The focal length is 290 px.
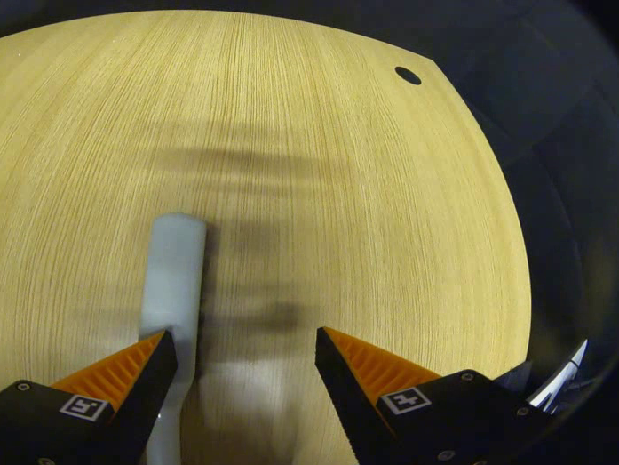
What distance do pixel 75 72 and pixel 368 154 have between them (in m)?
0.375

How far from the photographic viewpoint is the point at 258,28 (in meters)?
0.337

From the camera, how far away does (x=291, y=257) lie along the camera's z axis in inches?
8.48

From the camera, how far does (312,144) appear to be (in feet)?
0.869

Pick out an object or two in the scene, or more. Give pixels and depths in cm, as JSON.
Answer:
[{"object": "bench", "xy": [287, 154], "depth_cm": 25.1}, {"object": "broom", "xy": [173, 286], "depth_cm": 15.0}]

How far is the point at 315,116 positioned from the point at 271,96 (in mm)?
55

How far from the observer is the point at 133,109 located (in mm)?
215

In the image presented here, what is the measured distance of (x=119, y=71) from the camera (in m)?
0.226

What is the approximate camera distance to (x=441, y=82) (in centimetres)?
44.5

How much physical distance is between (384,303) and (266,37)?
0.421 m

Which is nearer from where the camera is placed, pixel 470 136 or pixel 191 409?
pixel 191 409

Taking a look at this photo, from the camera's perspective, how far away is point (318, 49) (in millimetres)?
352

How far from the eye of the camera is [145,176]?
0.197m

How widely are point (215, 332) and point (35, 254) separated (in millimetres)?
159

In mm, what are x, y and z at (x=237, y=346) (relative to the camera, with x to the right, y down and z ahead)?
(-45, 90, 178)

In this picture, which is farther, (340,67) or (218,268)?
(340,67)

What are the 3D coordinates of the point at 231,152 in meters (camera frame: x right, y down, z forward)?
(-0.066, -0.079, 0.232)
